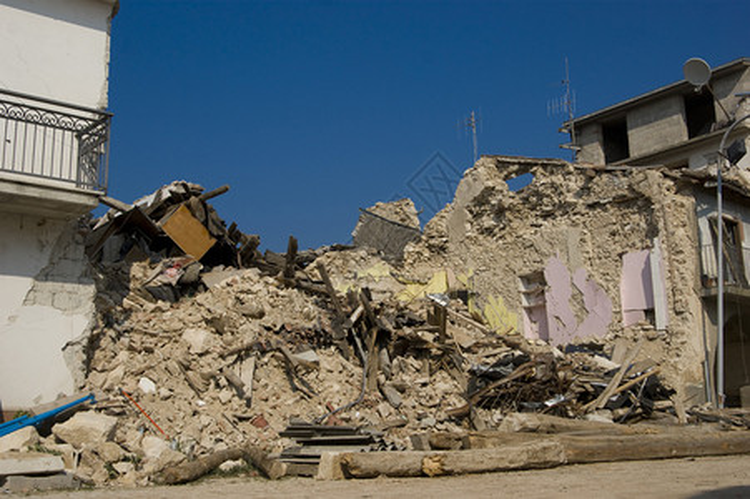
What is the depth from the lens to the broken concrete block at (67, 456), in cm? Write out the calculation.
Edge pixels: (48, 444), (74, 469)
Real span across the view ≈ 43.8 cm
Apparent span = √((74 - 48)² + (469 - 444)²) = 36 px
Focal length ≈ 720 px
Depth = focal length × real span / apparent span = 720 × 43.8 / 36 = 876.0 cm
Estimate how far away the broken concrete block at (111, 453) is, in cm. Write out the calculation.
Edge pixels: (96, 452), (125, 452)
Real span across the view ≈ 35.7 cm
Apparent span = 125 - 96 = 29 px
Depth = focal length × real span / apparent span = 720 × 35.7 / 29 = 886.3 cm
